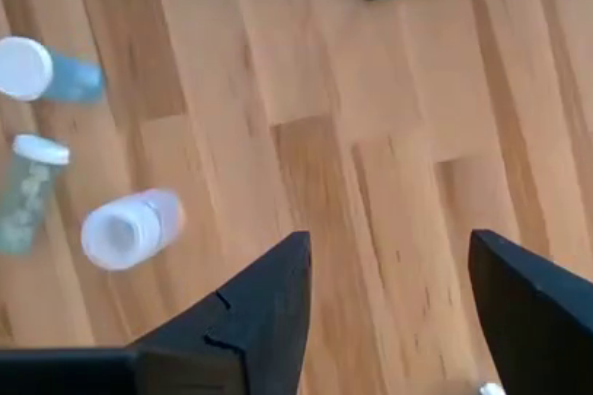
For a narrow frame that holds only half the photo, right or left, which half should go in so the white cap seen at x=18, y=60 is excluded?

right

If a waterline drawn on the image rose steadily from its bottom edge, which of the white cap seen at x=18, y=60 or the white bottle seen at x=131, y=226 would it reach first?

the white bottle

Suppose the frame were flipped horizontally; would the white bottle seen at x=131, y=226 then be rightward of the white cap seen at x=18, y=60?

no

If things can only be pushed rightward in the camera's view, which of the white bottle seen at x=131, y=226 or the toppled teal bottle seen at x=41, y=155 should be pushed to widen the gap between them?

the white bottle

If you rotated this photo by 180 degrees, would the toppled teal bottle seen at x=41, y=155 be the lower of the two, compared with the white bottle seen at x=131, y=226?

yes

